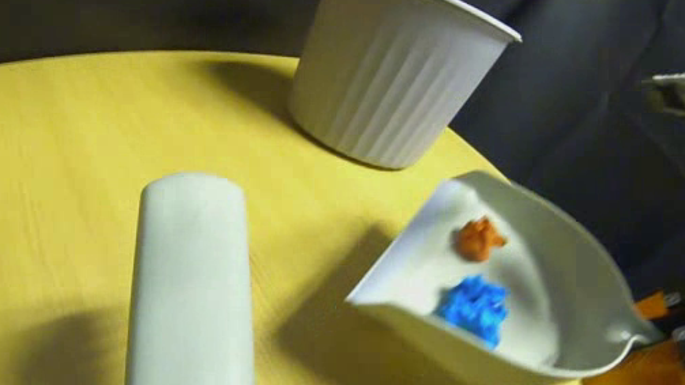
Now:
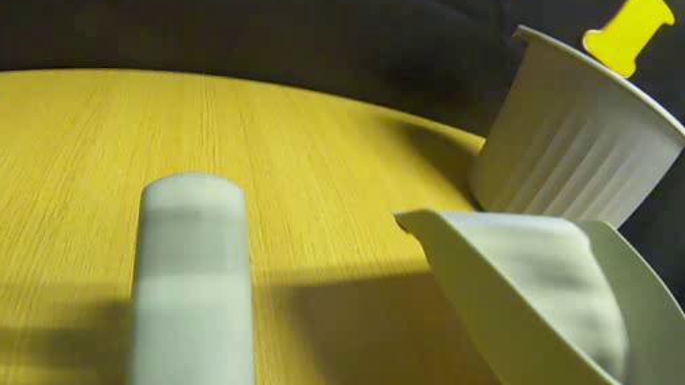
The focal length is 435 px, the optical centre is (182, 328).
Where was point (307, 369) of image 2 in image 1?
hidden
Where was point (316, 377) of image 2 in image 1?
hidden
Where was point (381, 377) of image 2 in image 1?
hidden
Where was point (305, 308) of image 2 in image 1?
hidden
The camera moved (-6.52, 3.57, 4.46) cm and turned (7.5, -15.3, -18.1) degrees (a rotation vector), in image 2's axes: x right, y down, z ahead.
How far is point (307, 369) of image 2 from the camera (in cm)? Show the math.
Match in image 1: hidden, so can't triangulate
Estimated depth: about 23.9 cm
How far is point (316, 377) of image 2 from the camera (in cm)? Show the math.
Match in image 1: hidden, so can't triangulate
Estimated depth: about 23.6 cm
